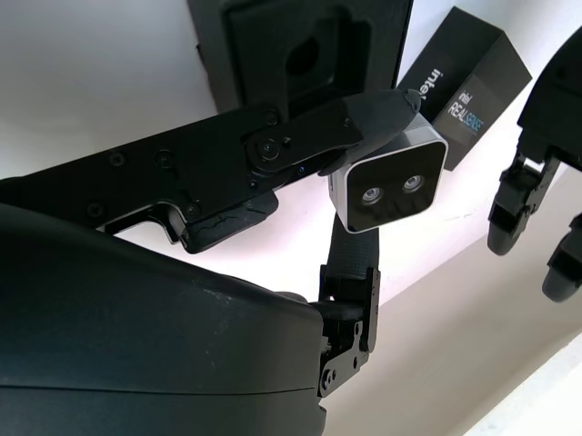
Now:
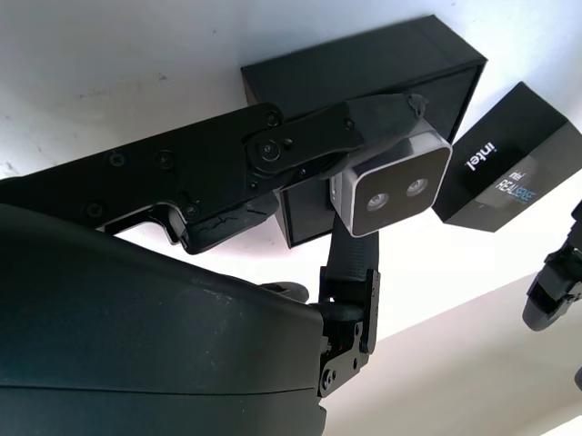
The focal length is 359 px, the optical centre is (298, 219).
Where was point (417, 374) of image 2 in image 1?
[399, 352]
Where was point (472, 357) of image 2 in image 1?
[446, 325]
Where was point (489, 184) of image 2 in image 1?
[441, 109]
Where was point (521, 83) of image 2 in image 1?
[455, 7]
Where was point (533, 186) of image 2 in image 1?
[481, 113]
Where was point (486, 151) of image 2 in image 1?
[434, 78]
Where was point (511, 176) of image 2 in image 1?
[460, 98]
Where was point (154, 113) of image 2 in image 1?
[91, 26]
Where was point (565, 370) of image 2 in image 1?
[529, 321]
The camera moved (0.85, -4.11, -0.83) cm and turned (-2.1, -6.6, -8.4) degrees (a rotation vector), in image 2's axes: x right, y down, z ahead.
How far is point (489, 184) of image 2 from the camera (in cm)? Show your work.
Match in image 1: (441, 109)
Lens distortion: small
With the camera's turn undone = (441, 109) rotated by (2.1, 6.6, 8.4) degrees = (510, 114)
Parallax in y = 114 − 184 = -70 px
Pixels from centre = 114 − 219 = -105 px
Depth = (focal length × move down − pixels from centre × move ahead) ÷ parallax = (359 × (-4.11) − (-105) × (-0.83)) ÷ (-70) = (-1475.49 − 87.15) ÷ (-70) = -1562.64 ÷ (-70) = 22.3 cm
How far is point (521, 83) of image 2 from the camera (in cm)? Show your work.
Match in image 1: (455, 7)
Lens distortion: small
With the camera's turn undone = (455, 7) rotated by (2.1, 6.6, 8.4) degrees = (545, 5)
Parallax in y = 5 − 83 = -78 px
Pixels from centre = 5 − 219 = -214 px
Depth = (focal length × move down − pixels from centre × move ahead) ÷ parallax = (359 × (-4.11) − (-214) × (-0.83)) ÷ (-78) = (-1475.49 − 177.62) ÷ (-78) = -1653.11 ÷ (-78) = 21.2 cm
